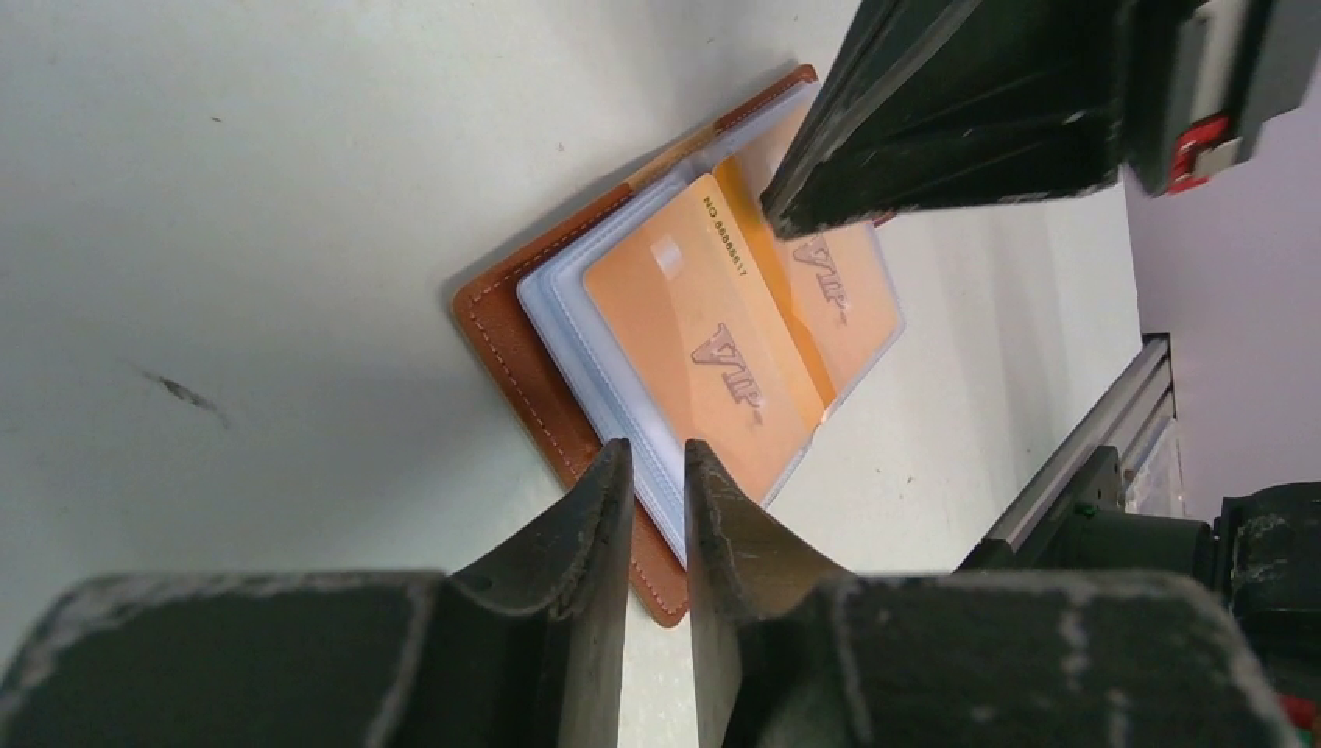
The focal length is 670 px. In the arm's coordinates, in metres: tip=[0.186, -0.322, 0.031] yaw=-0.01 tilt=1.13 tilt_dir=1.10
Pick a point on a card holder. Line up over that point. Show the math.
Card holder: at (497, 328)
Spot straight below the gripper: (589, 452)
Gap right in the image ~ -0.026 m
Gap up in the image ~ 0.029 m
Image right, in the arm's axes = (cos(yaw), sin(yaw)) = (cos(-0.01), sin(-0.01)) = (1.000, -0.010)
Image up, in the arm's axes = (-sin(yaw), cos(yaw)) = (0.010, 1.000)
Move = gap right * image right + gap up * image up = -0.026 * (1.000, -0.010) + 0.029 * (0.010, 1.000) = (-0.026, 0.029) m
Target = tip + move = (0.186, -0.322) + (-0.026, 0.029) = (0.160, -0.293) m
Distance to move = sqrt((-0.026)**2 + 0.029**2) = 0.039 m
Already lined up (within 0.02 m)? 0.039 >= 0.02, so no
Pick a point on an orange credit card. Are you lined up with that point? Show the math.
Orange credit card: at (676, 284)
Spot straight below the gripper: (589, 452)
Gap right in the image ~ 0.020 m
Gap up in the image ~ 0.043 m
Image right, in the arm's axes = (cos(yaw), sin(yaw)) = (cos(-0.01), sin(-0.01)) = (1.000, -0.010)
Image up, in the arm's axes = (-sin(yaw), cos(yaw)) = (0.010, 1.000)
Move = gap right * image right + gap up * image up = 0.020 * (1.000, -0.010) + 0.043 * (0.010, 1.000) = (0.020, 0.043) m
Target = tip + move = (0.186, -0.322) + (0.020, 0.043) = (0.206, -0.279) m
Distance to move = sqrt(0.020**2 + 0.043**2) = 0.047 m
Lined up (within 0.02 m)? 0.047 >= 0.02, so no
